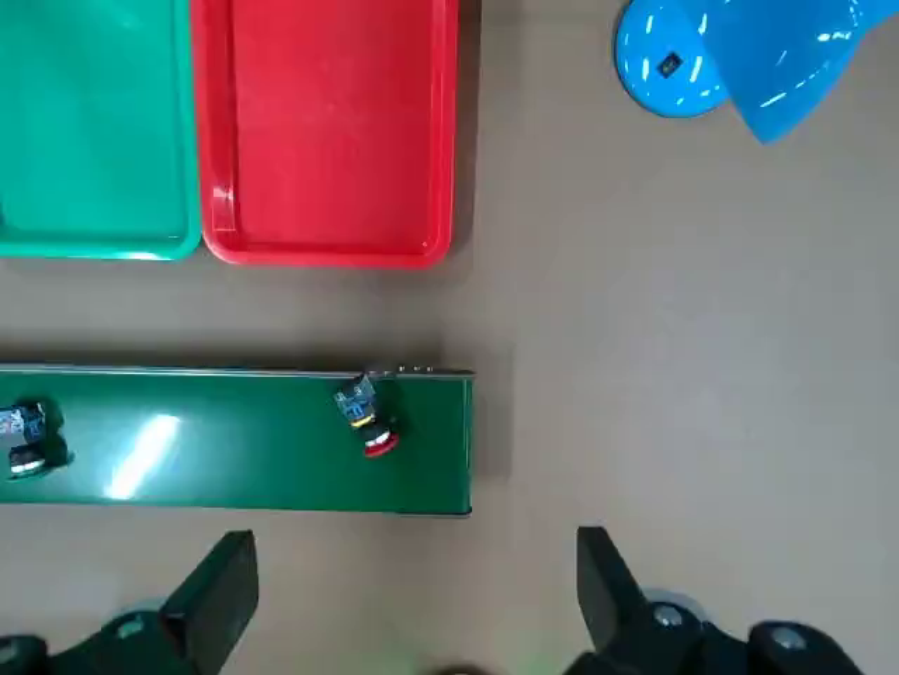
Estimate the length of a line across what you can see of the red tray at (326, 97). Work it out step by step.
True span ≈ 26.1 cm
Edge pixels: (198, 134), (454, 134)
Span in the image = 454 - 198 = 256 px
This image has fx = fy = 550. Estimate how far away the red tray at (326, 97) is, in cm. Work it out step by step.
Distance = focal length · true span / span in the image = 550 · 26.1 / 256 = 56.1 cm
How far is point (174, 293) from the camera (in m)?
0.614
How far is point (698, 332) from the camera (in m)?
0.614
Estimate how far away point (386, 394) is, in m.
0.563
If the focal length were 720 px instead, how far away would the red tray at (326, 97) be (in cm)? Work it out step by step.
Distance = focal length · true span / span in the image = 720 · 26.1 / 256 = 73.4 cm
